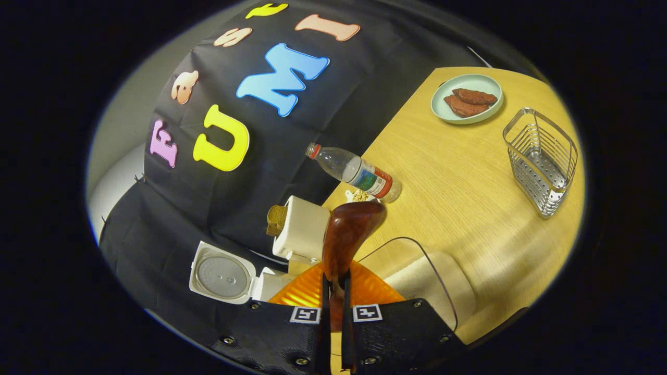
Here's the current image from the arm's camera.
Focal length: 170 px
- the wooden spoon @ (346,234) or the rice cooker @ (229,278) farther away: the rice cooker
- sensor-to-white toaster @ (301,228) distance: 442mm
- viewer distance to the tilted plastic bottle @ (354,173): 309mm
- more distant of the point at (295,309) / the plate @ (439,107): the plate @ (439,107)
- depth of the point at (417,240): 261mm
- est. distance the tilted plastic bottle @ (354,173) to the wooden spoon @ (346,234): 236mm
- farthest of the point at (287,247) and the point at (377,255): the point at (287,247)
